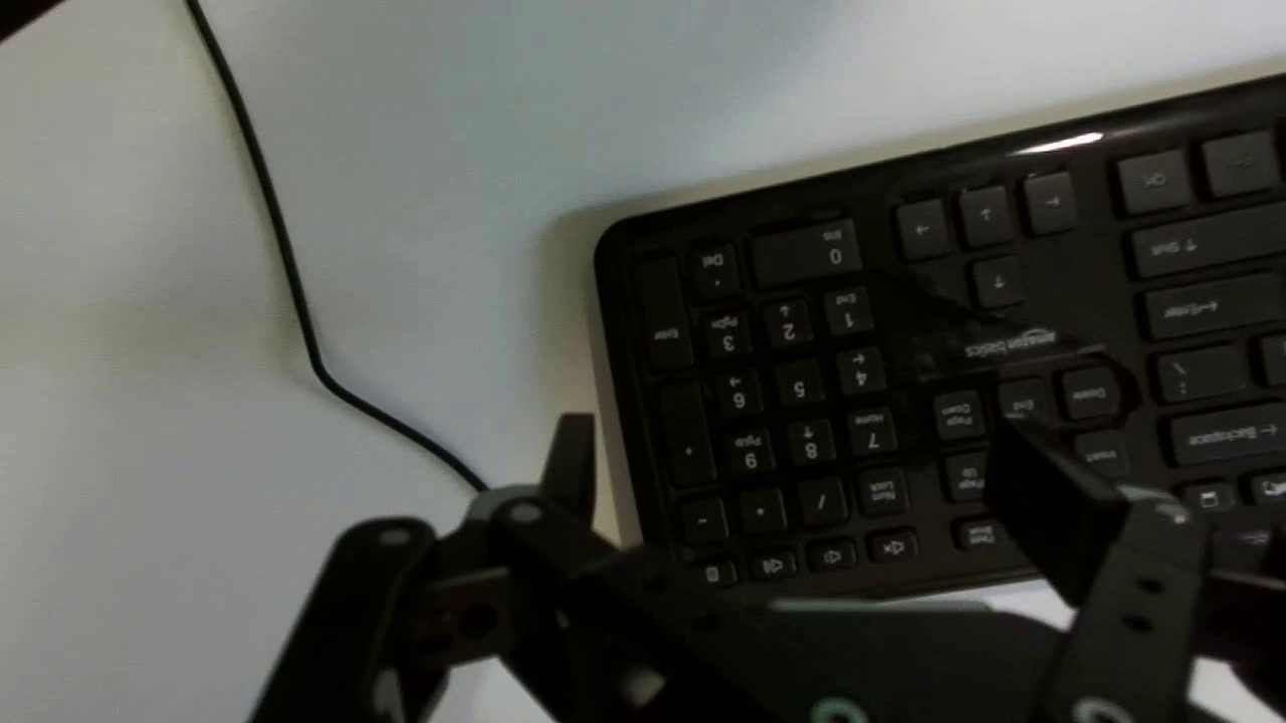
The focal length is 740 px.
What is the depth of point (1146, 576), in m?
0.092
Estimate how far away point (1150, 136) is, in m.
0.221
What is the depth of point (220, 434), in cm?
27.7
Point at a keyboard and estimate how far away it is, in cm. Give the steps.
Pixel: (1087, 229)
Endpoints: (936, 150), (1005, 579)
Size in pixels = sqrt((1005 - 936)^2 + (579 - 150)^2) = 435 px
Physical size ≈ 13.5 cm
Depth = focal length * physical size / size in pixels = 740 * 13.5 / 435 = 23.0 cm
